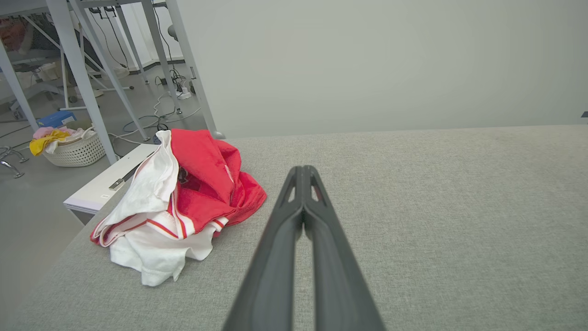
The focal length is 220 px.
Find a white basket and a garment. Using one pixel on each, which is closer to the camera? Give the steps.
White basket: pixel (80, 153), depth ≈ 106.0 cm
Garment: pixel (211, 202), depth ≈ 26.7 cm
Depths: 26.7 < 106.0
Answer: garment
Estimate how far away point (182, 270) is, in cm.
24.4
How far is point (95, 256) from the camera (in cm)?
27.5
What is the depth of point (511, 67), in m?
0.559
